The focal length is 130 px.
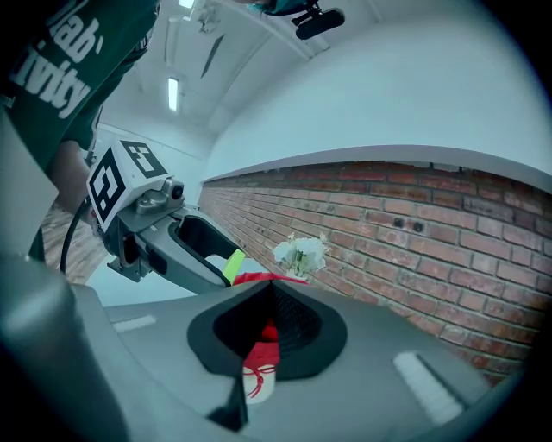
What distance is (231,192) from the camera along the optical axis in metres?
1.724

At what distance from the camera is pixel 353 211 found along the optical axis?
0.513 meters

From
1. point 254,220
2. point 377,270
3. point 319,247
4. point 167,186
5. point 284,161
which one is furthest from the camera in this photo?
point 254,220

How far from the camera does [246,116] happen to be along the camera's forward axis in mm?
1831

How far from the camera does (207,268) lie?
0.112m

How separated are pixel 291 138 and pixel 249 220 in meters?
0.746

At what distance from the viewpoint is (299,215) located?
73.4 centimetres

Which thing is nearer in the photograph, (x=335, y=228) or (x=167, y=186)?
(x=167, y=186)

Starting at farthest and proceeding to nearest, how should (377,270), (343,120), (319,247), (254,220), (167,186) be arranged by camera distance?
(254,220) → (343,120) → (377,270) → (319,247) → (167,186)

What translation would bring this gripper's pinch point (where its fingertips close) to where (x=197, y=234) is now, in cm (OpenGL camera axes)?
(-10.4, 3.0, -6.4)

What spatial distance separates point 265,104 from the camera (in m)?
1.328

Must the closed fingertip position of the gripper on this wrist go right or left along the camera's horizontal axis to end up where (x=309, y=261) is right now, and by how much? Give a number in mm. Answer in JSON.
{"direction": "right", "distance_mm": 93}

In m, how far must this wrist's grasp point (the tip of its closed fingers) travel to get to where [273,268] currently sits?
0.727

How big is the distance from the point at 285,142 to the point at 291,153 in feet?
0.456

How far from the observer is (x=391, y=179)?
0.411 meters

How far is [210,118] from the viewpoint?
3059 millimetres

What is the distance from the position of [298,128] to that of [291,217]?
0.565 meters

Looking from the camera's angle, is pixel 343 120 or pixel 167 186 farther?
pixel 343 120

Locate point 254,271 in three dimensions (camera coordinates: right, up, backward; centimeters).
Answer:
(-11.6, -31.0, -71.9)

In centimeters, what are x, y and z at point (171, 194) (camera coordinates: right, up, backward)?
(-12.2, 2.8, -12.9)

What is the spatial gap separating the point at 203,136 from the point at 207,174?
5.935 feet

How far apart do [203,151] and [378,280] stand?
484.6 cm

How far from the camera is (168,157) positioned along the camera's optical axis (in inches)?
122.36

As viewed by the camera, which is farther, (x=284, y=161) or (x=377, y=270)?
(x=284, y=161)

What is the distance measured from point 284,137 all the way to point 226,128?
3224 millimetres

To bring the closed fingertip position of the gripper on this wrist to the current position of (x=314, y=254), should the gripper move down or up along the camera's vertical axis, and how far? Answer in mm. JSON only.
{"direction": "down", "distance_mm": 36}

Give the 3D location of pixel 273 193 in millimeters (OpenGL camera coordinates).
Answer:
(-8, 185, -980)
